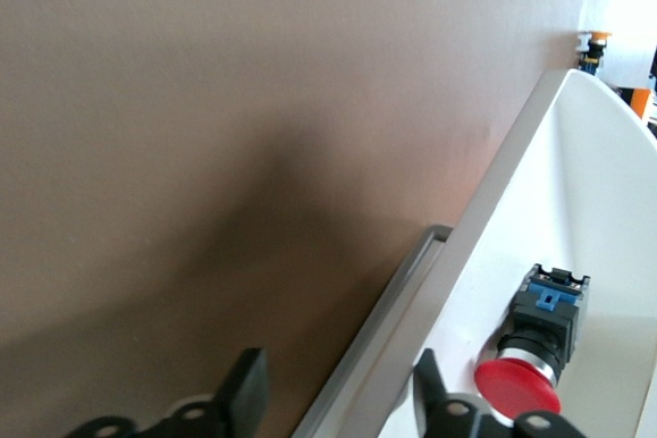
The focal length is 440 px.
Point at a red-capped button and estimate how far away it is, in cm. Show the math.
Location: (511, 385)
Opposite edges: (481, 392), (548, 382)
Size in pixels = sqrt((548 - 481)^2 + (392 - 382)^2) = 68 px
Physical size ≈ 3.2 cm
Depth = focal length * physical size / size in pixels = 440 * 3.2 / 68 = 20.7 cm
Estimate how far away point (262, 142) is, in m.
0.26
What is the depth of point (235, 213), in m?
0.25
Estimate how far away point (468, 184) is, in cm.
48.9
